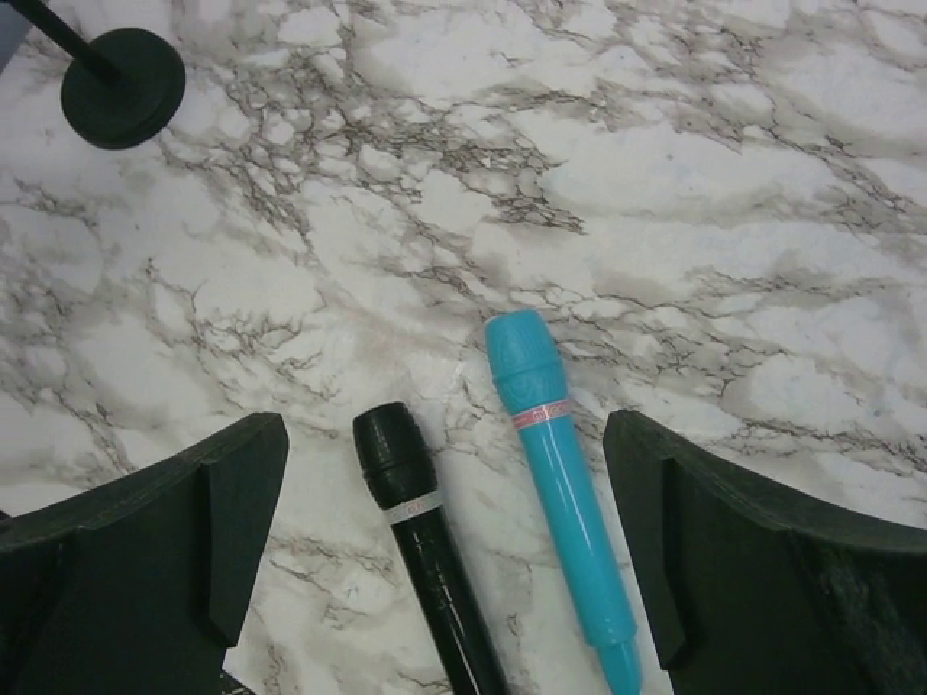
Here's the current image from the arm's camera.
Is the mic at (394, 456) to your left, gripper-wise? (yes/no)
Answer:
yes
Along the approach vector, what's the offset from the TCP to the mic at (394, 456), in millimetres? Answer in a sentence.
Answer:
Ignoring sideways offset, the mic at (394, 456) is ahead of the fingertips along the gripper's pointing direction by 92 mm.
